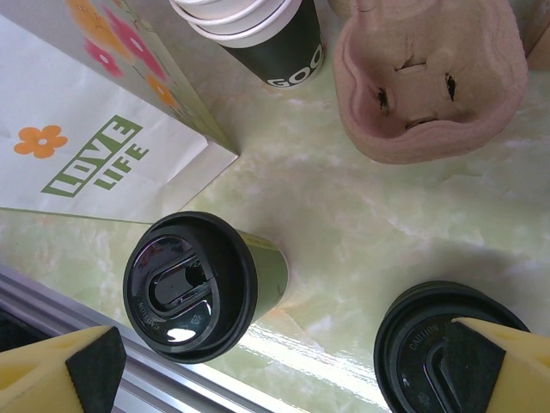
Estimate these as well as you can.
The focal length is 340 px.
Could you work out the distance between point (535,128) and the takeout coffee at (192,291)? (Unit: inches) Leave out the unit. 10.2
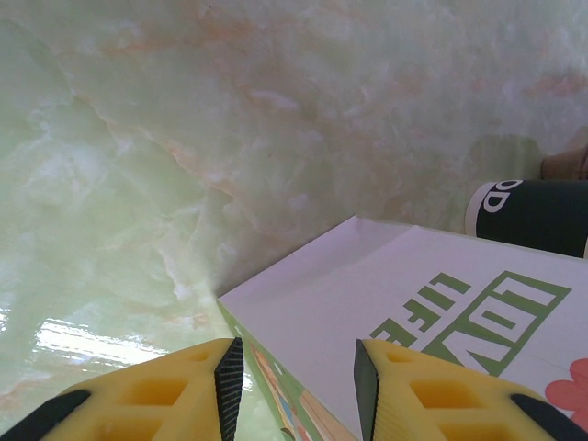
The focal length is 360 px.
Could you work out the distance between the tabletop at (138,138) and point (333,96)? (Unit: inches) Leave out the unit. 4.6
